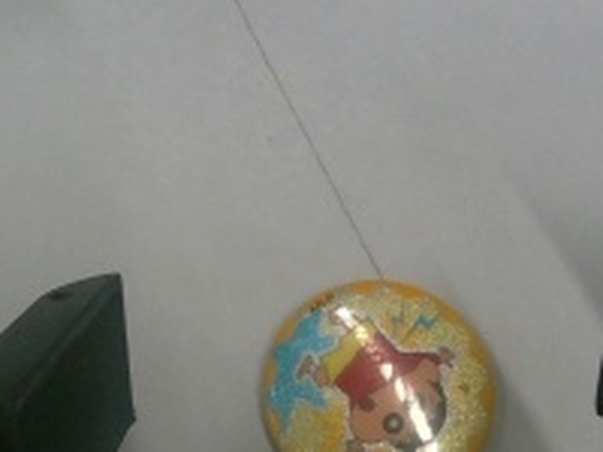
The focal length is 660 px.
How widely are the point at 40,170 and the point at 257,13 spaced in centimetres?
6.6

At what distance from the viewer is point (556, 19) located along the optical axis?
0.168 m

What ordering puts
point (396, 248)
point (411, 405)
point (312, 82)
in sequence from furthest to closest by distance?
1. point (312, 82)
2. point (396, 248)
3. point (411, 405)

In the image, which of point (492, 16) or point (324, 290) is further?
point (492, 16)

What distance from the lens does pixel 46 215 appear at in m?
0.146

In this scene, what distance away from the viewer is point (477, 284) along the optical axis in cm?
13.6

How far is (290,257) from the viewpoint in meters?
0.140

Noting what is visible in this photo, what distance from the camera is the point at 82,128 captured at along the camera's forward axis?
15.6cm

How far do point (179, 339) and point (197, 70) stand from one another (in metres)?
0.068

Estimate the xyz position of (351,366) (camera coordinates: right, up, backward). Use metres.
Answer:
(0.009, -0.027, -0.122)

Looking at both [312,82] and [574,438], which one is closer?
[574,438]

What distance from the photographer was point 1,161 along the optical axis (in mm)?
152

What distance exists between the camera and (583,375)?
0.417 feet

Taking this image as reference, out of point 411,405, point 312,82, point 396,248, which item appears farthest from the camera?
point 312,82

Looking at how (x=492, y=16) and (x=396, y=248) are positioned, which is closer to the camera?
(x=396, y=248)

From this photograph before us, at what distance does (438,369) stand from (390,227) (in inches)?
1.36

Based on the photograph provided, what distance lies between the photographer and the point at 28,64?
165 mm

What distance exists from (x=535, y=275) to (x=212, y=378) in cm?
7.0

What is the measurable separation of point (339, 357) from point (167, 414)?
3.5cm

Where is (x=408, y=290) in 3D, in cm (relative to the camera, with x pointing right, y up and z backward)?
(2.1, -1.3, -13.0)

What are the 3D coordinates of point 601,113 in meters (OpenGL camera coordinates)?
(0.070, 0.026, -0.155)

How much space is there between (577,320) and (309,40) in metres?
0.092

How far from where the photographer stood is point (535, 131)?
153mm
